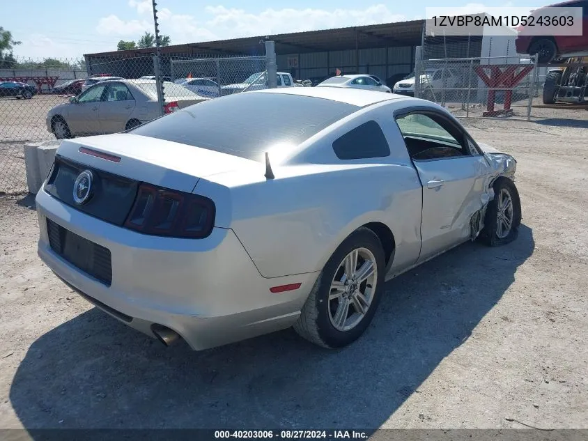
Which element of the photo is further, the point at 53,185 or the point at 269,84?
the point at 269,84

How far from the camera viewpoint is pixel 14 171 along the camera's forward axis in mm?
8558

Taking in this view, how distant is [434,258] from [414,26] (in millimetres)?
29199

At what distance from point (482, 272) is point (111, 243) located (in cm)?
320

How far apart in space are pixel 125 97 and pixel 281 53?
39.2m

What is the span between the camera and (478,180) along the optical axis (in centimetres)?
432

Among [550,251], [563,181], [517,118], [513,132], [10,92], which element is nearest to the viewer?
[550,251]

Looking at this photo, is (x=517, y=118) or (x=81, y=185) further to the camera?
(x=517, y=118)

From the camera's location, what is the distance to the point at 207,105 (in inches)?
151

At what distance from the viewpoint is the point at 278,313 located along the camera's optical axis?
8.92 feet

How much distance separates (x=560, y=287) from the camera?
13.2ft

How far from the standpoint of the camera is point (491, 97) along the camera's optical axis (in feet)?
57.7

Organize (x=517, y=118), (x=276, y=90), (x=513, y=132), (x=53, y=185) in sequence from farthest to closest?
(x=517, y=118)
(x=513, y=132)
(x=276, y=90)
(x=53, y=185)

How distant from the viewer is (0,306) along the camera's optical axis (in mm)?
3687

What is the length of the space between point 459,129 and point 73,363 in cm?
350

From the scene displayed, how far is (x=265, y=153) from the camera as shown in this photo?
104 inches

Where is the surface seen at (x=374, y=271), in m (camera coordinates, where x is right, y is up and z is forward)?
(0.53, -0.33, 3.26)

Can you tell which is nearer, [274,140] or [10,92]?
[274,140]

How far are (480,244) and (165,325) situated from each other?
360 cm

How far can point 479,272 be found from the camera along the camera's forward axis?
4354mm

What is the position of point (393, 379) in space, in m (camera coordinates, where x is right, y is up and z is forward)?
(0.58, -0.92, 2.87)

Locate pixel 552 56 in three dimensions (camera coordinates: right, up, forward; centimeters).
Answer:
(863, 549, 1656)

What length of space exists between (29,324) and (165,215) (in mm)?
1735
